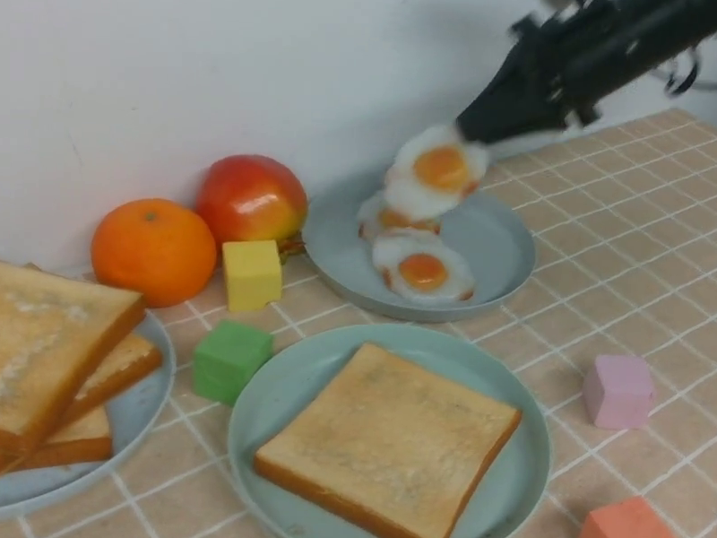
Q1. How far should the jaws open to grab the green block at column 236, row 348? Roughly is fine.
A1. 5 cm

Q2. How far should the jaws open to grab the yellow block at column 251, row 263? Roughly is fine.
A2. 4 cm

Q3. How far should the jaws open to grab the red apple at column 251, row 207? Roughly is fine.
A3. 8 cm

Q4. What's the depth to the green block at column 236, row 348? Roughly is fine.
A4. 50 cm

